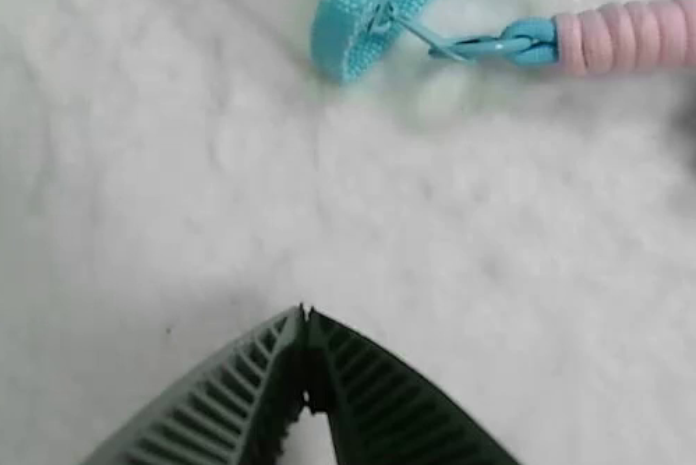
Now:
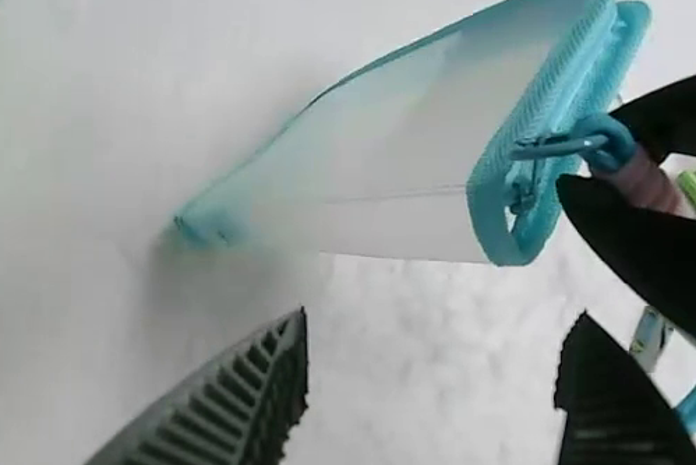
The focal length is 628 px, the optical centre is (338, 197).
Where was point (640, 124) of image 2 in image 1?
moved
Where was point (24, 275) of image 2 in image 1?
out of view
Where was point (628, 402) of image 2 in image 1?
on the gripper
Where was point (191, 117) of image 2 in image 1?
out of view
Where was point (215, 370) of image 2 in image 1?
on the gripper
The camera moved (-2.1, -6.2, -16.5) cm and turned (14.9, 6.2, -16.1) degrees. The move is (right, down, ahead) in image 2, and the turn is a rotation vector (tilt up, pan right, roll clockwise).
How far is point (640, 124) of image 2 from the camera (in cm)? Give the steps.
Match in image 1: it moved, so can't triangulate
Depth by eye ≈ 16.8 cm
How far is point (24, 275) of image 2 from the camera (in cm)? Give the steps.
Match in image 1: out of view, so can't triangulate
Depth by eye ≈ 32.9 cm
